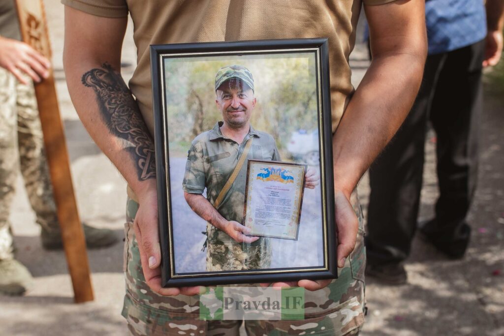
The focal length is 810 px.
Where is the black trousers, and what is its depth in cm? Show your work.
Position in the image: (406, 159)
Edges: (392, 261), (478, 42)
Size in pixels = √((478 - 392)² + (261 - 42)²) = 235 px
Real size ≈ 78.1 cm
Distance = focal length × real size / size in pixels = 810 × 78.1 / 235 = 269.2 cm
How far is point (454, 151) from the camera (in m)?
2.75
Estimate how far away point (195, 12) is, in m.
1.34
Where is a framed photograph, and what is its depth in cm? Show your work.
Position in the image: (245, 162)
Edges: (238, 43), (249, 282)
Size in pixels = √((249 - 238)² + (282 - 43)²) = 239 px
Real size ≈ 36.6 cm
Distance = focal length × real size / size in pixels = 810 × 36.6 / 239 = 124.0 cm
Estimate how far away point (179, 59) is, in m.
1.23
